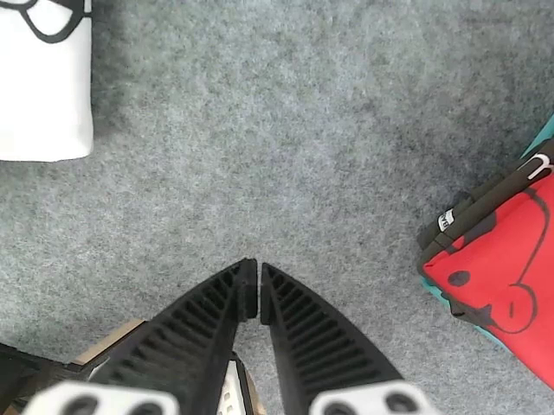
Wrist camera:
[request] Is the camera closer to the point at [67, 317] than to the point at [357, 73]? (Y/N)
[reply] N
[request] Estimate the distance between the camera and the red shirt at [507, 268]. Report lengths in centimetres.
[reply] approximately 19.3 cm
[request] Camera distance of the point at [100, 132] (centimetres)?
[reply] approximately 21.6 cm
[request] Depth reading at the point at [528, 187] (centimetres)?
[reply] approximately 19.4 cm
[request] Say whether the point at [307, 169] is located less than 9 cm from the camera that shot this. (Y/N)
[reply] N
[request] The point at [376, 246] is less than 11 cm from camera, true? (Y/N)
[reply] N
[request] What distance separates the red shirt at [507, 268] from the point at [100, 132] (centimetres)?
[reply] approximately 22.4 cm
